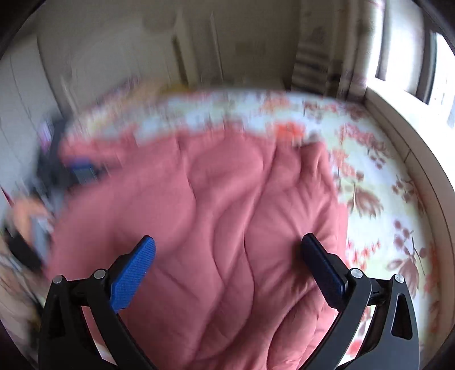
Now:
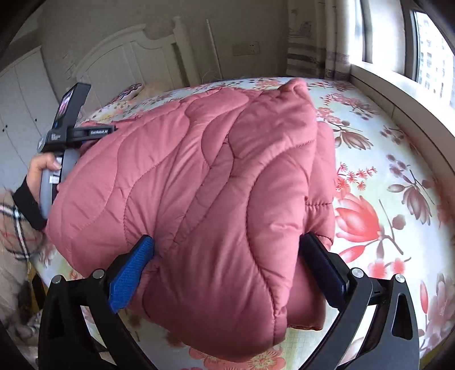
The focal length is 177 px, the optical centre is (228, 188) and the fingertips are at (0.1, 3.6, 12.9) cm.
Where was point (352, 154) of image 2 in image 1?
[362, 226]
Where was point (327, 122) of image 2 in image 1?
[342, 176]
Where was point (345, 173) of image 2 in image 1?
[351, 252]
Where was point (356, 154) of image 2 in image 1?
[366, 225]
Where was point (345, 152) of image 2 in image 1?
[355, 224]
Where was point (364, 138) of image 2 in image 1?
[376, 199]
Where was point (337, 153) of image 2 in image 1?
[348, 228]
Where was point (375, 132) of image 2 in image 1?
[387, 187]
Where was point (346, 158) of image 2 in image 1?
[355, 233]
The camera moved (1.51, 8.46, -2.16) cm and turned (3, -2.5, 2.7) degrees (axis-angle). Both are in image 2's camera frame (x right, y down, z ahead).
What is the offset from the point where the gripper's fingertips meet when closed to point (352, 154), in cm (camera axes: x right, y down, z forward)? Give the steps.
In image 1: (362, 226)
Lens distortion: too large to triangulate
Depth by eye ≈ 17.2 cm
Right of the camera ≈ 14.9 cm
Down from the camera ≈ -4.0 cm
From the fingertips = (right, down, depth) - fingertips = (14.9, -4.0, 17.2) - (0.1, 3.6, 12.9) = (14.8, -7.6, 4.3) cm
Between the fingers? no
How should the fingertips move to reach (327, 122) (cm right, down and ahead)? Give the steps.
In image 1: (342, 176)
Lens distortion: too large to triangulate
Depth by eye ≈ 22.3 cm
Right of the camera ≈ 14.9 cm
Down from the camera ≈ -9.9 cm
From the fingertips = (right, down, depth) - fingertips = (14.9, -9.9, 22.3) - (0.1, 3.6, 12.9) = (14.8, -13.5, 9.4) cm
Between the fingers? no
